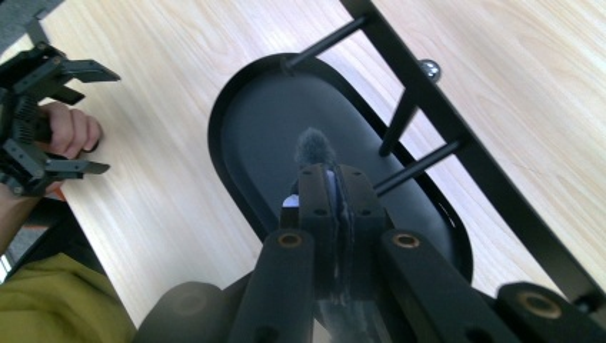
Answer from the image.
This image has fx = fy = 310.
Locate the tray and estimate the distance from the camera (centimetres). <245, 143>, 32.7 cm
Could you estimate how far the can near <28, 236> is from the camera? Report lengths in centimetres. no can in this image
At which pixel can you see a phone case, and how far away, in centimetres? not found
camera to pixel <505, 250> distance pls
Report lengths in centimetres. 27.6 cm
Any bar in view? yes
